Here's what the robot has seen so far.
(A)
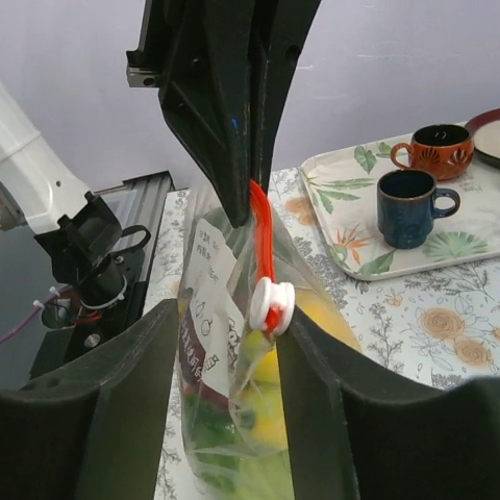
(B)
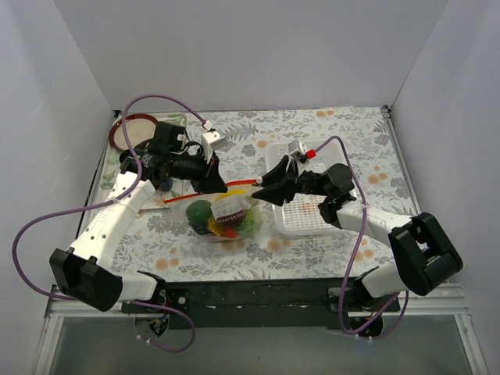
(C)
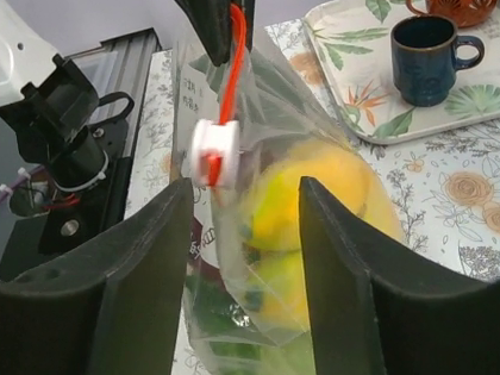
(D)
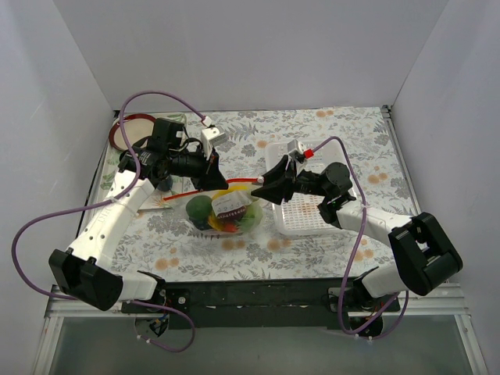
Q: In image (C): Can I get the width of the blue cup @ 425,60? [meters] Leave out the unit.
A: 0.083
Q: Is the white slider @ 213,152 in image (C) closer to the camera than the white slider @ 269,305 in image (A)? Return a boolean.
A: false
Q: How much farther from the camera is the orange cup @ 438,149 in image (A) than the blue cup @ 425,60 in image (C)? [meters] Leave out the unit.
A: 0.087
